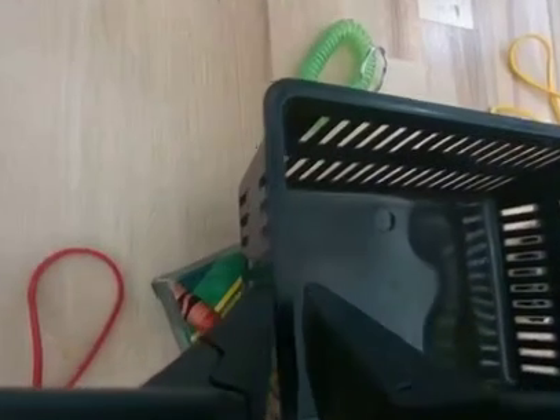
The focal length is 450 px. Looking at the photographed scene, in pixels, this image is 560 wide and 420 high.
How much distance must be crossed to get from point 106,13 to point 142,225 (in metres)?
0.09

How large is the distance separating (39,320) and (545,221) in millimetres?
205

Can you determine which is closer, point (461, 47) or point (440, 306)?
point (440, 306)

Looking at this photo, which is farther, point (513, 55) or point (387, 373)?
point (513, 55)

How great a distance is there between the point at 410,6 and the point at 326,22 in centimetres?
5.8

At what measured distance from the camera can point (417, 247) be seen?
19.2 cm

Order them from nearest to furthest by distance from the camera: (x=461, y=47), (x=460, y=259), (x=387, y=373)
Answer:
(x=387, y=373)
(x=460, y=259)
(x=461, y=47)

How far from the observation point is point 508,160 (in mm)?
173

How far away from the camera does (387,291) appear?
18.2 cm

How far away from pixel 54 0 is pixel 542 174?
20.6 cm

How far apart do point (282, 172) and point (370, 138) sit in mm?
47

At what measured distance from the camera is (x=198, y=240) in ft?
0.58

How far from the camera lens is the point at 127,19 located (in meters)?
0.18

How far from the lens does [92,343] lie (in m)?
0.15

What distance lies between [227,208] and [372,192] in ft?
0.20

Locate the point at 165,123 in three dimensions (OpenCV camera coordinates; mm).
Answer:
(-46, -35, 178)

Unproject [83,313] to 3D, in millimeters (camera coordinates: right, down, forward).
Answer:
(-71, 37, 155)

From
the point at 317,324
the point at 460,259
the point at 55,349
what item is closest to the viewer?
the point at 317,324

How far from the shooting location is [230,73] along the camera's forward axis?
0.638 ft

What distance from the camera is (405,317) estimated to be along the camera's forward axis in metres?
0.18

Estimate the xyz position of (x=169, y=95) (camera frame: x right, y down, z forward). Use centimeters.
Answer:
(-4.5, -4.6, 18.1)

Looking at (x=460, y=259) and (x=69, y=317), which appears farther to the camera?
(x=460, y=259)

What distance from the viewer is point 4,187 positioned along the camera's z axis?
0.15 meters
